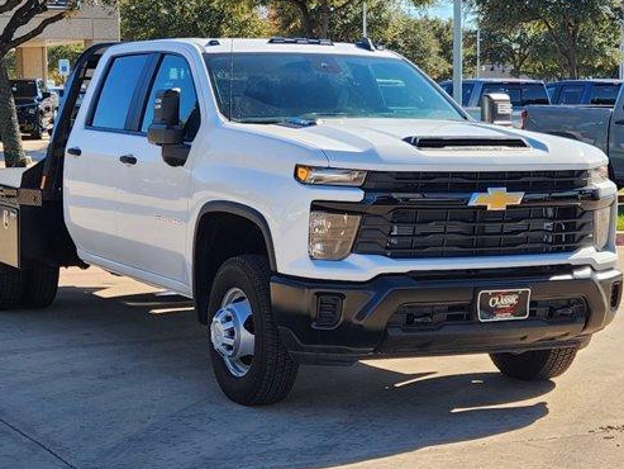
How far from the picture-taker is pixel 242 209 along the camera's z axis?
641cm

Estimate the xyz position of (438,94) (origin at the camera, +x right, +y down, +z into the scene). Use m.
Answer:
(0.83, -0.92, 7.94)

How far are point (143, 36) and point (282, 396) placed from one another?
48094 millimetres

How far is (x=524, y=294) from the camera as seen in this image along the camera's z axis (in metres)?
6.17

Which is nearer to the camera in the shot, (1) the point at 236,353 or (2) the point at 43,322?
(1) the point at 236,353

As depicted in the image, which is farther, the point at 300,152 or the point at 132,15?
the point at 132,15

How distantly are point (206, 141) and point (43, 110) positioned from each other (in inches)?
1251

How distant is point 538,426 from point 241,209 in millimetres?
1939

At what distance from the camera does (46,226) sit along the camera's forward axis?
347 inches

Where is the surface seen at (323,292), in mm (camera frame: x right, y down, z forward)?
(56, 283, 5941)

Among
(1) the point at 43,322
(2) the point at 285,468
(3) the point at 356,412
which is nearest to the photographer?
(2) the point at 285,468

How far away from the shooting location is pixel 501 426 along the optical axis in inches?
251

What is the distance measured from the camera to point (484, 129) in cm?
684

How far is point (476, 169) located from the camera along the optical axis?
19.9 ft

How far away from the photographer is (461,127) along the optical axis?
6.88 metres

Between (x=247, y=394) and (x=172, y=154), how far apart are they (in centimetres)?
153

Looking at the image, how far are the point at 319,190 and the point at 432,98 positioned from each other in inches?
83.6

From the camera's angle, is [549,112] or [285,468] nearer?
[285,468]

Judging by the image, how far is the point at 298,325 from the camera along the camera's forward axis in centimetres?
597

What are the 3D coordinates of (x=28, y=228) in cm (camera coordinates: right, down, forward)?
(-206, -4, 874)

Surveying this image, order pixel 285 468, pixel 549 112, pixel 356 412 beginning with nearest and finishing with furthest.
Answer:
pixel 285 468
pixel 356 412
pixel 549 112

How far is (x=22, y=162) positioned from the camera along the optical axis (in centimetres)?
1932

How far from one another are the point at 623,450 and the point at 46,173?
4758 mm
